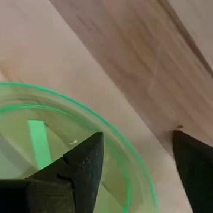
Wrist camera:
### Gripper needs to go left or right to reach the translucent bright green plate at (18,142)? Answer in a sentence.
The side of the gripper that the translucent bright green plate at (18,142) is on is the left.

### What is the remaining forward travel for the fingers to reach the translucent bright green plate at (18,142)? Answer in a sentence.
Moving straight along its axis, the tool tip reaches the level of the translucent bright green plate at (18,142) after 1.6 centimeters.

